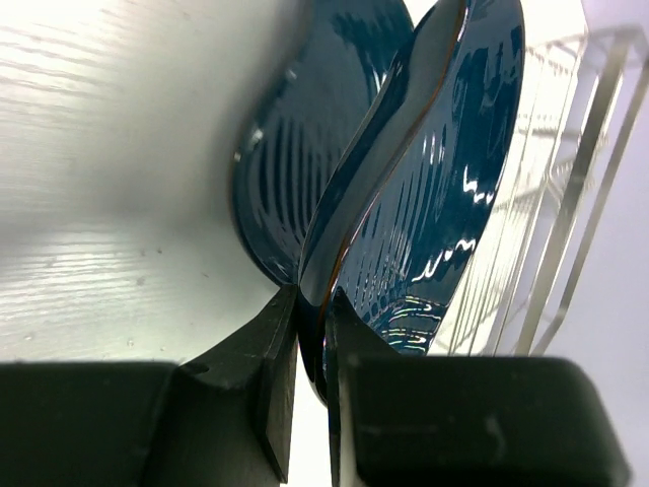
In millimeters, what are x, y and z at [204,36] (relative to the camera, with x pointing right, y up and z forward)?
(-51, 88, 163)

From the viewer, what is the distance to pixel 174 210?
0.178 metres

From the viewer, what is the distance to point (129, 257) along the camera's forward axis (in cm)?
16.8

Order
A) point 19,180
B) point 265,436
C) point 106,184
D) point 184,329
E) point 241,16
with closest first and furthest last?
point 265,436 → point 19,180 → point 106,184 → point 241,16 → point 184,329

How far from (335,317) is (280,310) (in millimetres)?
16

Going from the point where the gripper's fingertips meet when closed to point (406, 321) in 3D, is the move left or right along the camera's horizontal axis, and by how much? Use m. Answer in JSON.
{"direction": "right", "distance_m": 0.047}

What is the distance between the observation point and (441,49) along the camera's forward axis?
0.359 ft

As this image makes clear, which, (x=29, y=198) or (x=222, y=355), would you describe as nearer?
(x=222, y=355)

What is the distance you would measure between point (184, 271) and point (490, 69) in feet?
0.538

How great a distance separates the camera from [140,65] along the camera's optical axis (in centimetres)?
14.8

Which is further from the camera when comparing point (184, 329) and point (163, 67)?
point (184, 329)

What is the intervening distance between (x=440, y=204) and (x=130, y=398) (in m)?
0.181

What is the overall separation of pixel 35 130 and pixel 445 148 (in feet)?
0.516

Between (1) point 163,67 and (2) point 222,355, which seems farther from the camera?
(1) point 163,67

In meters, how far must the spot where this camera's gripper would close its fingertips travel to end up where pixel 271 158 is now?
0.080

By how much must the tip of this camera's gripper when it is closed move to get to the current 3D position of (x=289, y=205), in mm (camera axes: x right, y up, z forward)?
(-14, 39, 61)

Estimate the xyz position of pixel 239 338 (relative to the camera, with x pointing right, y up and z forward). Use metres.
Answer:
(-0.020, -0.021, 0.092)

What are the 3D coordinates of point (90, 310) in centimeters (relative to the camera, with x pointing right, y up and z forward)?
(-9.8, -2.6, 16.3)

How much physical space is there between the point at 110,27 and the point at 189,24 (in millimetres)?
31

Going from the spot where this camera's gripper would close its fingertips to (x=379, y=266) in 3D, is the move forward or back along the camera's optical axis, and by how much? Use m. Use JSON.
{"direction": "forward", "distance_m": 0.027}

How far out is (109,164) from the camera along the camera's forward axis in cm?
15.1

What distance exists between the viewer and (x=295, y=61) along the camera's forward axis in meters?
0.198

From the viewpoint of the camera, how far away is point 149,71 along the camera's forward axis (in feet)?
0.496

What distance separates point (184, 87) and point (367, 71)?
9.8cm

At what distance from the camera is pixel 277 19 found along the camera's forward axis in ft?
0.613

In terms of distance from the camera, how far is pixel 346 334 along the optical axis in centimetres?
9.3

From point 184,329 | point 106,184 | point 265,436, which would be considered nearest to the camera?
point 265,436
